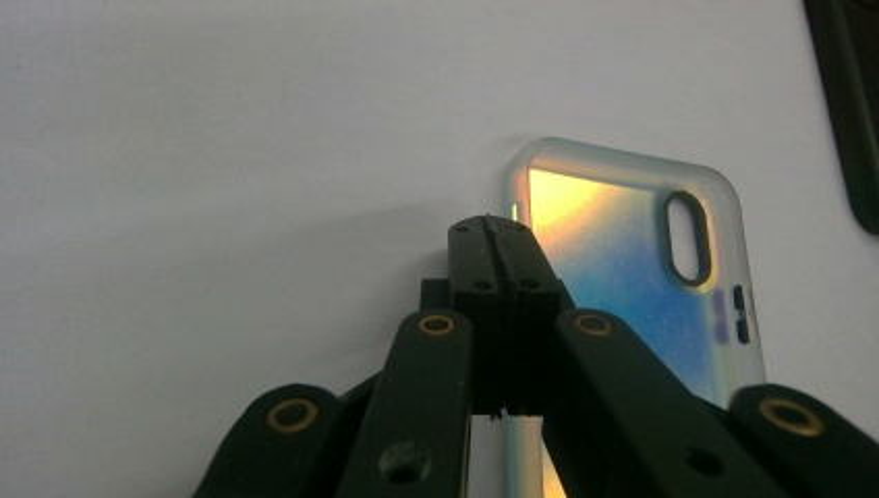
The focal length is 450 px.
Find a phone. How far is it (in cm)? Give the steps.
Pixel: (633, 214)
Endpoints: (525, 147), (756, 320)
Size in the image = sqrt((756 - 525)^2 + (320 - 147)^2) = 289 px
Real size ≈ 9.2 cm
Depth = focal length * real size / size in the image = 450 * 9.2 / 289 = 14.3 cm
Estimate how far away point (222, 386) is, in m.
0.093
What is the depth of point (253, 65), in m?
0.113
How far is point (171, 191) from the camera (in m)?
0.099
